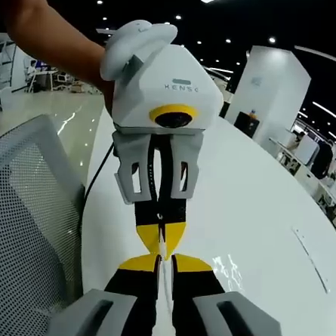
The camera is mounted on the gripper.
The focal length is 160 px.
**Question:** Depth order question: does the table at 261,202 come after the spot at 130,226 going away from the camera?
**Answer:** yes

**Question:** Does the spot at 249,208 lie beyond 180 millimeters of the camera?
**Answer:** yes

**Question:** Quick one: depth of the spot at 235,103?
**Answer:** Approximately 272.7 centimeters.

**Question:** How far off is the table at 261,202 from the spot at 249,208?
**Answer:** 9.2 centimeters

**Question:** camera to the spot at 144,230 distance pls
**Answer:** Its depth is about 14.8 centimeters.

